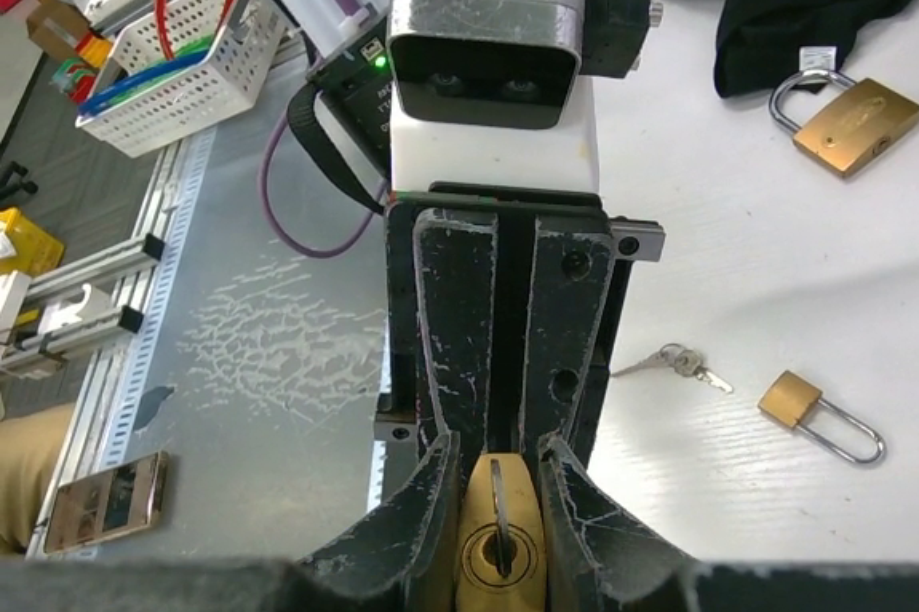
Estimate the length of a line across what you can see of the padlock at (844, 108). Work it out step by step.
True span ≈ 6.7 cm
Endpoints: (813, 155), (863, 80)
Apparent span = √((863 − 813)² + (155 − 80)²) = 90 px
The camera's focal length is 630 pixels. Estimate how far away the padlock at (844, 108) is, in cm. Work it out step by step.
Depth = focal length × true span ÷ apparent span = 630 × 6.7 ÷ 90 = 46.9 cm
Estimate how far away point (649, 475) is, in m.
0.416
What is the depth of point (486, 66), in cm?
13.7
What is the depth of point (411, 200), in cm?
16.3
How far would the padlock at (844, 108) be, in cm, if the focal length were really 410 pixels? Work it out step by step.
Depth = focal length × true span ÷ apparent span = 410 × 6.7 ÷ 90 = 30.5 cm
